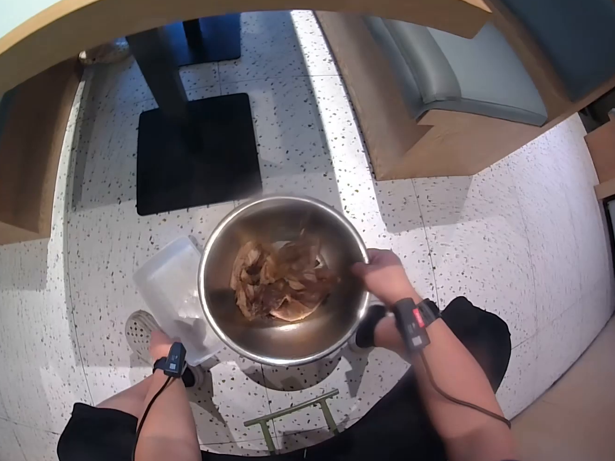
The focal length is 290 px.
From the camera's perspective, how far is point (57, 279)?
2.134 feet

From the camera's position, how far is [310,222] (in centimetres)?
58.9

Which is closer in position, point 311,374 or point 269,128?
point 311,374

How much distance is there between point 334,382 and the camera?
0.752m

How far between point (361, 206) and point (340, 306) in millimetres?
399

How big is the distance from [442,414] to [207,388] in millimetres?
652

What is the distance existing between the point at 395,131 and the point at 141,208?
0.781 metres

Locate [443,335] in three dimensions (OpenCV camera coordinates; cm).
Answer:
(18.8, 13.8, 33.8)

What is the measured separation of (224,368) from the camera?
27.76 inches

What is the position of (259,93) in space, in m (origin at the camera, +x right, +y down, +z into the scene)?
(-0.156, -0.474, 0.894)

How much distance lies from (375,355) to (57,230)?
111.6 cm

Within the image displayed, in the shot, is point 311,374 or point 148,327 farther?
point 311,374

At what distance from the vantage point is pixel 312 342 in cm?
53.0

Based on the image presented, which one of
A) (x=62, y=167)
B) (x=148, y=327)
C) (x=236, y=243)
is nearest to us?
(x=236, y=243)

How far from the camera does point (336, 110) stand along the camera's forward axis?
0.924m

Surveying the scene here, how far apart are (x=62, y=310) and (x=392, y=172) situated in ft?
3.759

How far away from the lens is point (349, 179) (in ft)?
2.887

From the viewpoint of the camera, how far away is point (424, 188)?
0.920m

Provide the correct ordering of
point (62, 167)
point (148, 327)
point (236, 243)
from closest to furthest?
point (236, 243)
point (148, 327)
point (62, 167)

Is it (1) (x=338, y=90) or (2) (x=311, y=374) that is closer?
(2) (x=311, y=374)

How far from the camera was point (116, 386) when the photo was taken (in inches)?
24.58

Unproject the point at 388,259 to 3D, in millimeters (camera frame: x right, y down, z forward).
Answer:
(131, 45, 445)

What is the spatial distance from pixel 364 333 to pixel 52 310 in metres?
1.002
